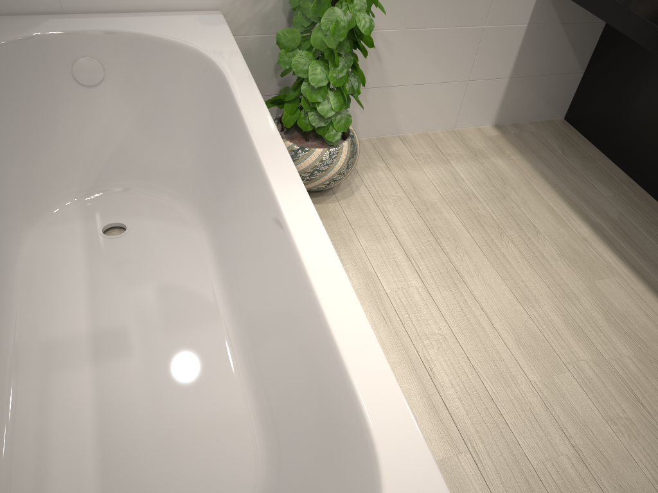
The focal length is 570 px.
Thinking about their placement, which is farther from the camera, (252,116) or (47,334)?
(47,334)

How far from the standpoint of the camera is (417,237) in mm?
2355

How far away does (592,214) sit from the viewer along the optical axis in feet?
8.51

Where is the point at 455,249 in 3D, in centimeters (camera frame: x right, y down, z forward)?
(52, 9, 232)

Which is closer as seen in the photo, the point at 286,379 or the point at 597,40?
the point at 286,379

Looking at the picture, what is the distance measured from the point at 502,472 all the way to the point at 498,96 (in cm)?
195

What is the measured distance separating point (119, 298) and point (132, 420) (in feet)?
1.52

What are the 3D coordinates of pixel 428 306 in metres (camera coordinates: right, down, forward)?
(0.36, 0.29, 2.08)

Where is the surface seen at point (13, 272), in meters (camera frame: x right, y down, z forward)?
(-1.07, 0.15, 1.93)

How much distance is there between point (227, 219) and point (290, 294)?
26.5 inches

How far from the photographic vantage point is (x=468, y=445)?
169 cm

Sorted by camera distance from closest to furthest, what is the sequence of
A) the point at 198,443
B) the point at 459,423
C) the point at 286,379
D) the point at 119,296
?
the point at 286,379 → the point at 198,443 → the point at 459,423 → the point at 119,296

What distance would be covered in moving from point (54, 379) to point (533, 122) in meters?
2.66

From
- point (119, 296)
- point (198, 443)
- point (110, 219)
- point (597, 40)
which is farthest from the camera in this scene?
point (597, 40)

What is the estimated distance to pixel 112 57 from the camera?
2.02 m

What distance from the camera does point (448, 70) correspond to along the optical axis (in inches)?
108

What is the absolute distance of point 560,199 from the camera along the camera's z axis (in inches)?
104

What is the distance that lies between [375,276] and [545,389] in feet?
2.30

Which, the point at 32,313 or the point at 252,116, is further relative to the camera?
the point at 32,313

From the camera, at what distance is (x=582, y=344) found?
202 centimetres

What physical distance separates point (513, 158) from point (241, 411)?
75.5 inches

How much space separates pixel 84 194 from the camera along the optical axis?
2.25m

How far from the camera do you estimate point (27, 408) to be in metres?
1.58
